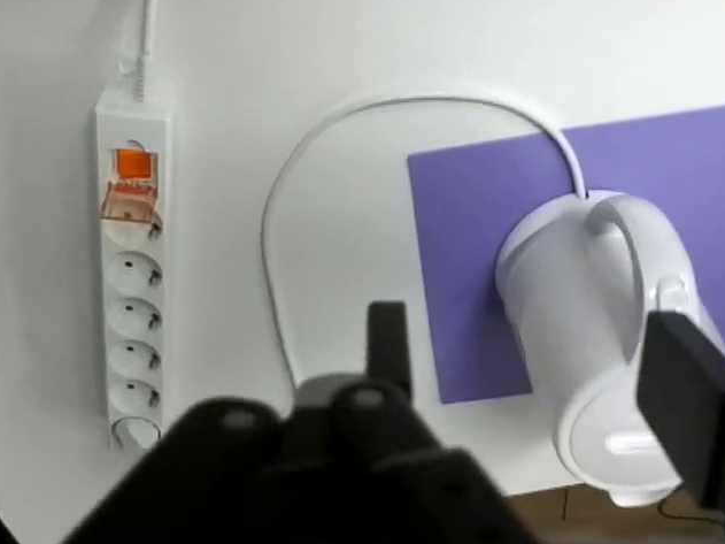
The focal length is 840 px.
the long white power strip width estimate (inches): 1.9
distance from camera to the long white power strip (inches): 21.0
